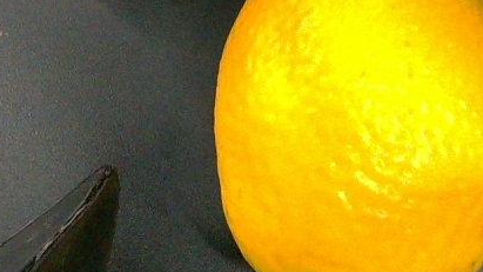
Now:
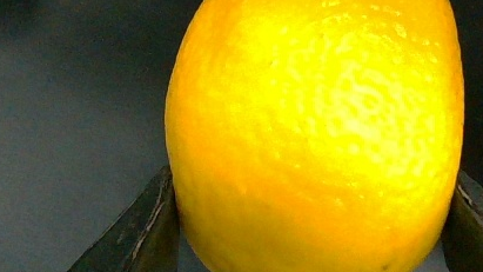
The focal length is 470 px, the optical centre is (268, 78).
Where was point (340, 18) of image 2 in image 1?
moved
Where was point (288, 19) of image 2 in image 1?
moved
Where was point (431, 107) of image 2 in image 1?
moved
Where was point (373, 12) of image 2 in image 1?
moved
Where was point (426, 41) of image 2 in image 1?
moved
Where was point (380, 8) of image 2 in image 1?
moved
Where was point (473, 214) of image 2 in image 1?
on the gripper
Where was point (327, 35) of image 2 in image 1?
moved
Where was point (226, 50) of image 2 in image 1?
moved
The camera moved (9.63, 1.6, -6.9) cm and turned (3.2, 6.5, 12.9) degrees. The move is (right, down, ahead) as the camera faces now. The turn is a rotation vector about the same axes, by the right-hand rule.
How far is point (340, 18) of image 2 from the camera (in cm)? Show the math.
In image 1: it moved, so can't triangulate
Estimated depth ≈ 7.7 cm
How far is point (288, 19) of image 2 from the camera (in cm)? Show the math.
In image 1: it moved, so can't triangulate
Estimated depth ≈ 7.7 cm
